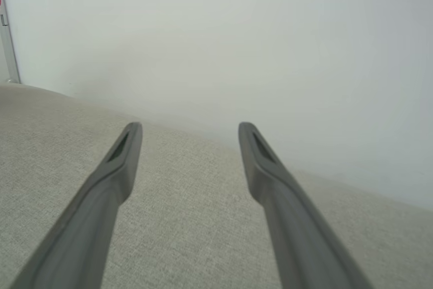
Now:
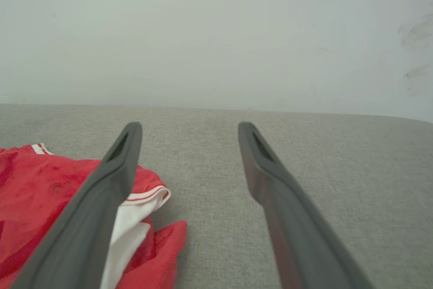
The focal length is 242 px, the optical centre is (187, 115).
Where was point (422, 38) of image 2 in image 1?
out of view
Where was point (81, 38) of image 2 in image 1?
[160, 46]
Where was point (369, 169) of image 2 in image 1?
out of view
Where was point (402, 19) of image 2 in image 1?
out of view
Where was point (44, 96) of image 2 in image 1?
[105, 95]
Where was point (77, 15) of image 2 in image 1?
[163, 20]
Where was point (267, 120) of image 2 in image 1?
[392, 214]
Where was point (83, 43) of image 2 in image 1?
[160, 52]
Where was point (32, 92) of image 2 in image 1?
[95, 88]
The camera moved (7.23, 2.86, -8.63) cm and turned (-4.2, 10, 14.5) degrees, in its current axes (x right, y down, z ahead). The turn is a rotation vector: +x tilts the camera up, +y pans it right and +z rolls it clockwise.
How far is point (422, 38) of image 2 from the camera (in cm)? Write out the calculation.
Match in image 1: out of view, so can't triangulate
Estimated depth: about 48.3 cm
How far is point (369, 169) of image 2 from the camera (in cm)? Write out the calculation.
Match in image 1: out of view, so can't triangulate
Estimated depth: about 27.7 cm
